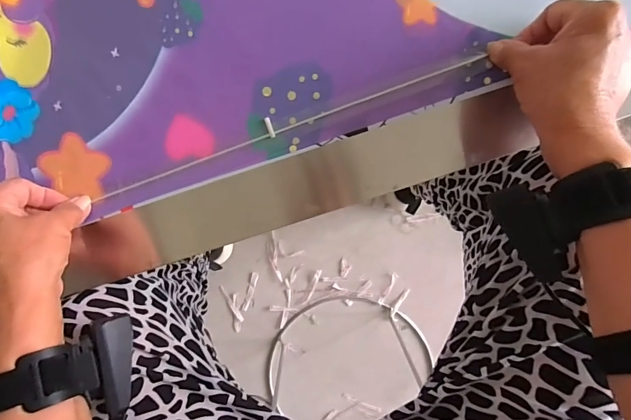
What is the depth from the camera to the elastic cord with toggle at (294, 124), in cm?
32.9
